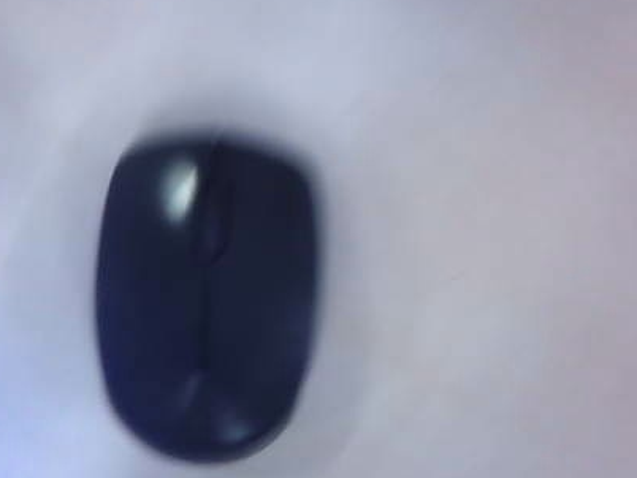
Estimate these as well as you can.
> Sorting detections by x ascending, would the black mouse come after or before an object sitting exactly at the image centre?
before
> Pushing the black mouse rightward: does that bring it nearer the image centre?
yes
